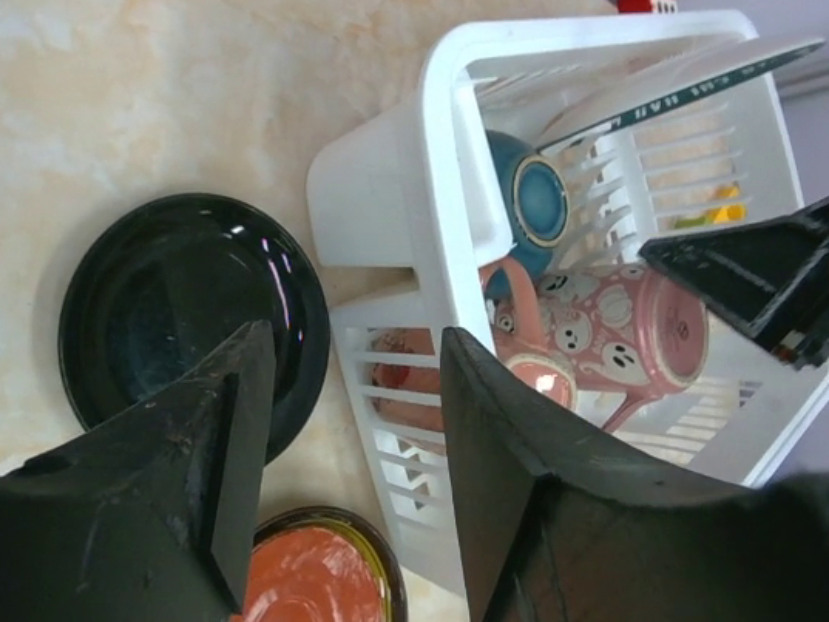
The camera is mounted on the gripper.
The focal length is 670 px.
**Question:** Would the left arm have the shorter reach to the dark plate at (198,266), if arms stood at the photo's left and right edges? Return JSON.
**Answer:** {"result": "yes"}

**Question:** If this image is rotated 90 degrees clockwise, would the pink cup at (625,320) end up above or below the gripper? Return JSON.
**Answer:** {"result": "below"}

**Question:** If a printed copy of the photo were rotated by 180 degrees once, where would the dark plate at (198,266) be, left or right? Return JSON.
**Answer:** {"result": "right"}

